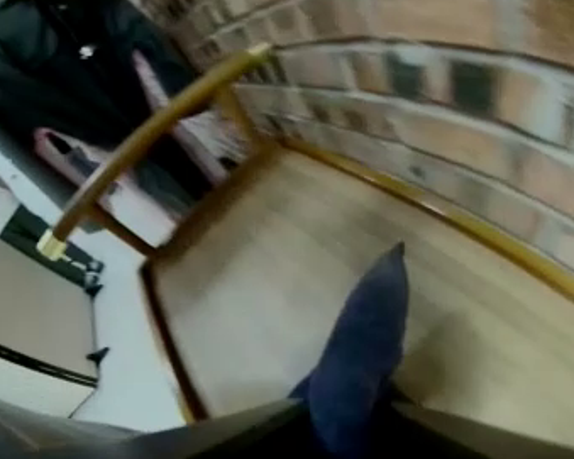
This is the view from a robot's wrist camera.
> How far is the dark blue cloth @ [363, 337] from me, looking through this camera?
0.09 metres
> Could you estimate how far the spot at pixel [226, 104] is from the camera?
0.34 metres
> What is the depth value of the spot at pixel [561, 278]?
0.12 metres
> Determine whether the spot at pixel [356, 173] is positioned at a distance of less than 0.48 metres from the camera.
yep
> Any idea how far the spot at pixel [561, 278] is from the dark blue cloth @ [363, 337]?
0.17 metres
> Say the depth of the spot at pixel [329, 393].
0.08 metres
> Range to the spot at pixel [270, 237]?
0.30 metres
